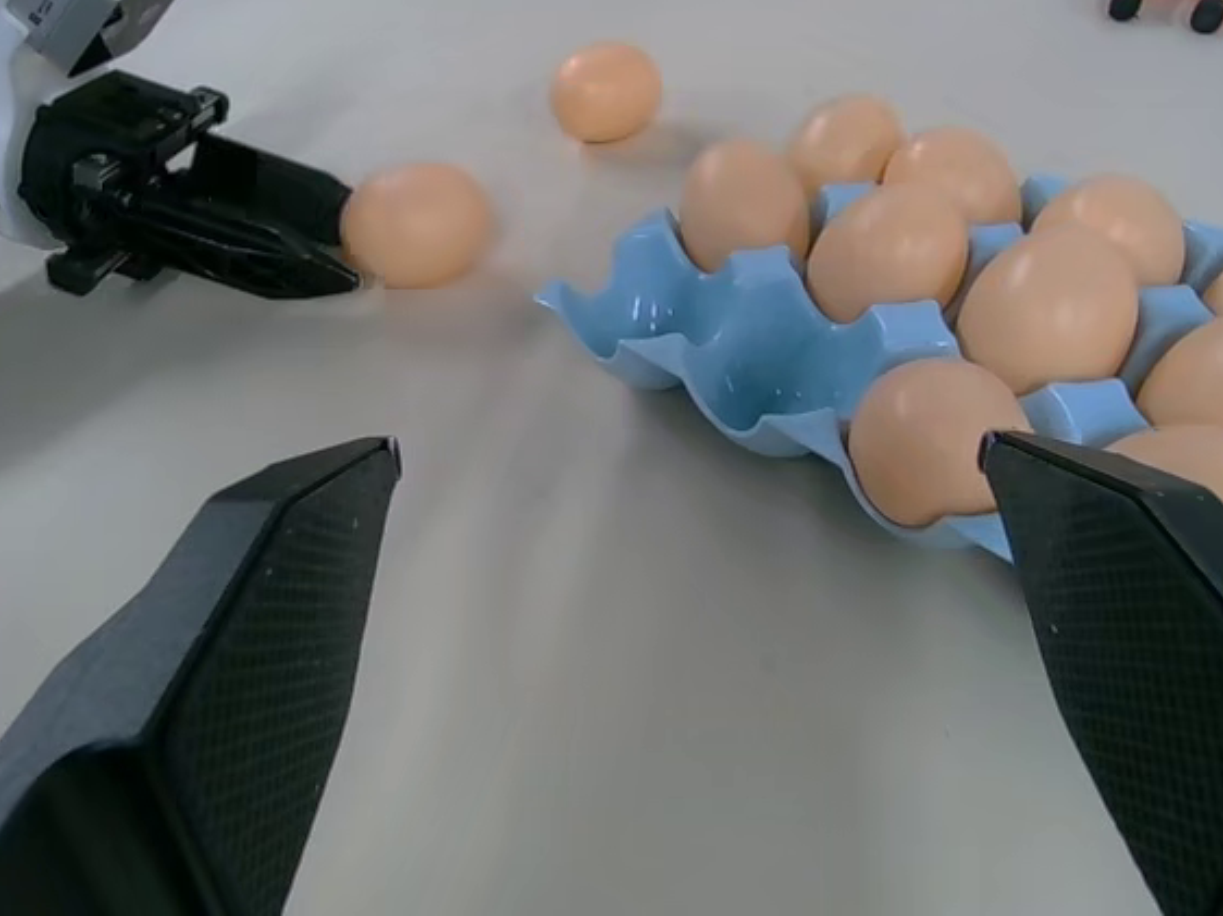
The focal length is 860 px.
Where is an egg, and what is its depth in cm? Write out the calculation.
Position in the image: (921, 421)
Opposite edges: (896, 522), (968, 361)
Span in pixels = √((968 - 896)² + (522 - 361)²) = 176 px
True span ≈ 3.9 cm
Distance from the camera = focal length × true span / span in pixels = 860 × 3.9 / 176 = 19.1 cm
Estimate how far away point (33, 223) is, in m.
0.276
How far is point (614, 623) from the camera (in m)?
0.205
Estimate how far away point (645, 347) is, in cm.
22.4
